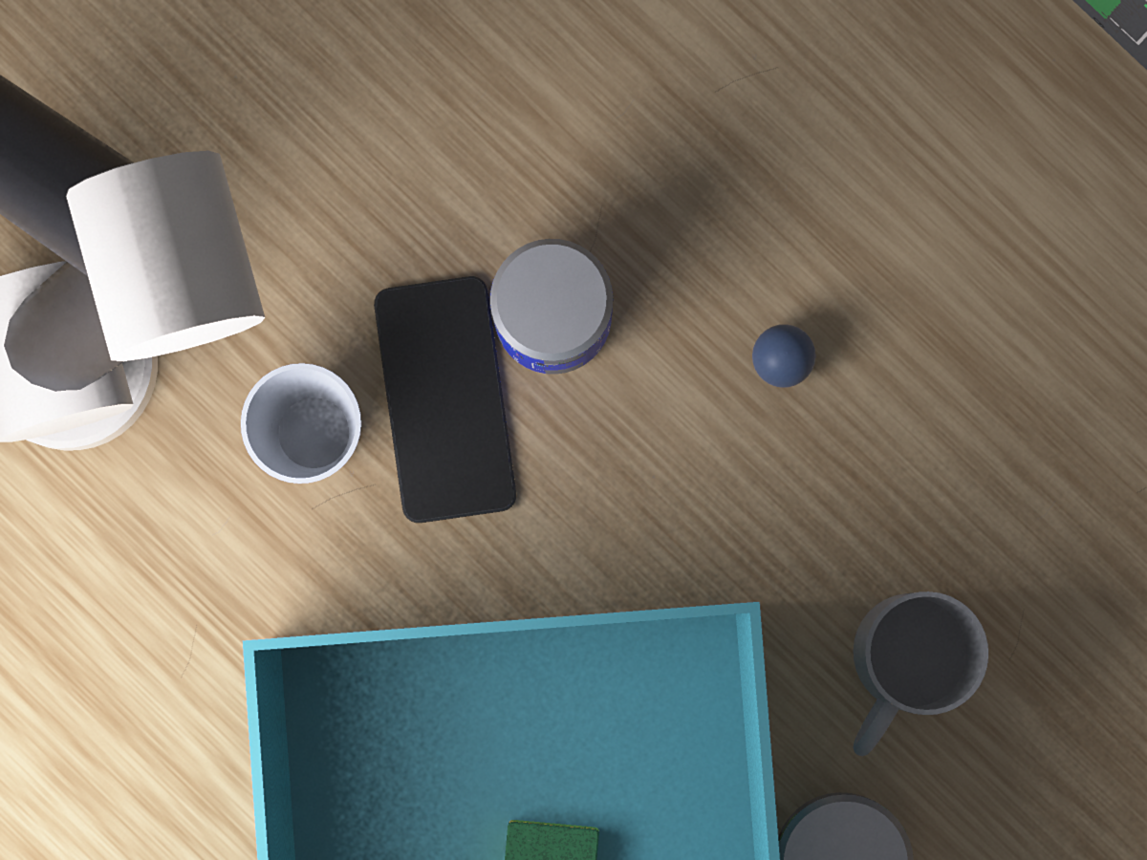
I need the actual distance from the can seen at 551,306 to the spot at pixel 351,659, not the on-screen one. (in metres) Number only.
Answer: 0.27
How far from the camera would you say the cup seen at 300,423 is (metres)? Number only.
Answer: 2.02
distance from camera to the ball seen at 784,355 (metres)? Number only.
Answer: 1.98
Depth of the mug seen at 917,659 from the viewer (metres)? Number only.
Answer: 2.01
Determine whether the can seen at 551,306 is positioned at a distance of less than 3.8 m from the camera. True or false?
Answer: true
